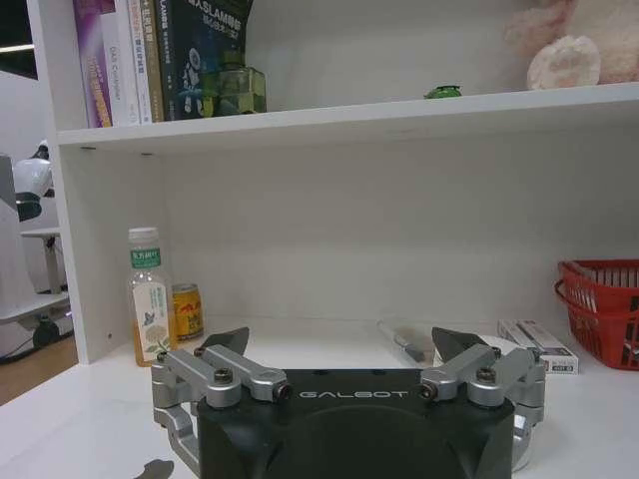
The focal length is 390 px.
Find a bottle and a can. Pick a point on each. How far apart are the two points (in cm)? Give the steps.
Bottle: pixel (149, 312), depth ≈ 56.3 cm
Can: pixel (188, 312), depth ≈ 65.2 cm
Difference in the image plane ≈ 3.1 cm
Depth difference = 65.2 - 56.3 = 8.9 cm
Total distance = √(difference in the image plane² + depth difference²) = √(3.1² + 8.9²) = 9.4 cm
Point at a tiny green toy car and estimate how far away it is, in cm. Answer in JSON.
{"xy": [442, 92], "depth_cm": 46.9}
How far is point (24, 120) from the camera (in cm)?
402.4
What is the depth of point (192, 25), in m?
0.577
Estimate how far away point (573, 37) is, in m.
0.426
